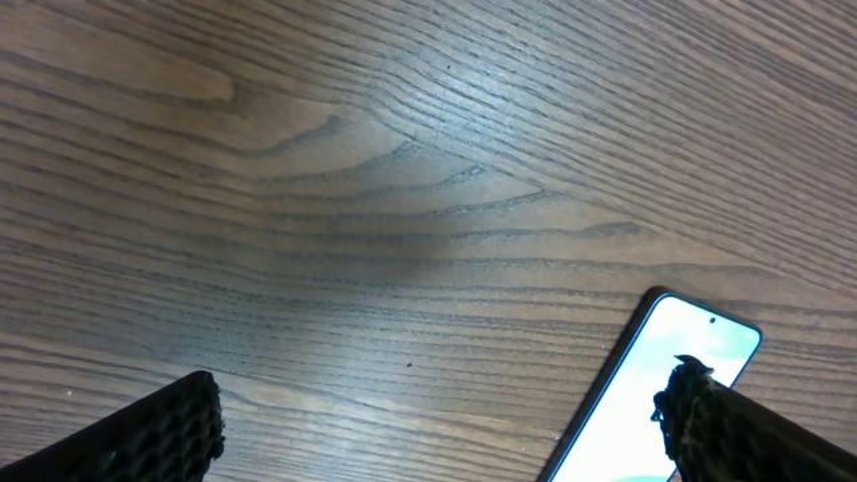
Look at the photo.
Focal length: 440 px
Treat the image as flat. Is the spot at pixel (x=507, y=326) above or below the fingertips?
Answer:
Above.
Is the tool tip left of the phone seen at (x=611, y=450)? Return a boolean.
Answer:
True
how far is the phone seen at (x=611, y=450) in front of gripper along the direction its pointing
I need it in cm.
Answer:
9 cm.
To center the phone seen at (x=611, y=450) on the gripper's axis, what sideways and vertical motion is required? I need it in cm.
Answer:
Right 10 cm, down 14 cm.
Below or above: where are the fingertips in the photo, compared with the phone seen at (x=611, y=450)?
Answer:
Above.
